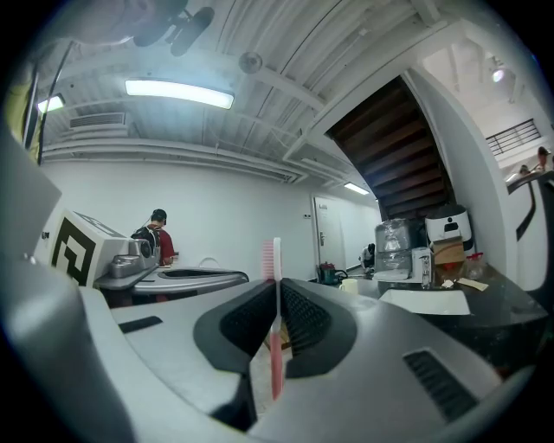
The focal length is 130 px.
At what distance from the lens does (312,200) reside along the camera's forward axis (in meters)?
3.266

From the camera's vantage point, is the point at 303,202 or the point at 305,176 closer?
the point at 305,176

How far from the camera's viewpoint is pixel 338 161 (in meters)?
2.701

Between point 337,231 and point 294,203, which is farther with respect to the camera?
point 337,231

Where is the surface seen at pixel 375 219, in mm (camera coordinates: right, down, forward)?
(4237, 15, 4965)

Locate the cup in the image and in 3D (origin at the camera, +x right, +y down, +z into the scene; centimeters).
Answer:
(350,285), at (37.5, 34.6, 59.1)

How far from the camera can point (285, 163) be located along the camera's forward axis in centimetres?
262.7

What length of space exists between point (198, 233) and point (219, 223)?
1.248 ft

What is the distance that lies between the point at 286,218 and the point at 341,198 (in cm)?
227.9

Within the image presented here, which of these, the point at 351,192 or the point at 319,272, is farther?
the point at 351,192

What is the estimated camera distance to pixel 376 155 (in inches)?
66.32

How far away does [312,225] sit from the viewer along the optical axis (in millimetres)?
3104

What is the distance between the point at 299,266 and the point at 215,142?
116.62 inches

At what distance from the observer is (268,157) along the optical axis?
252.8cm

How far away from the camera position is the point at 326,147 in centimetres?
200.4

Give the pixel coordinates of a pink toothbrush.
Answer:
(275,320)

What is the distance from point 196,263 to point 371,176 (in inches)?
132.11

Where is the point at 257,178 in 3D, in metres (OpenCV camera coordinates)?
(-0.434, -0.846, 2.653)

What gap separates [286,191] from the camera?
293.4 cm
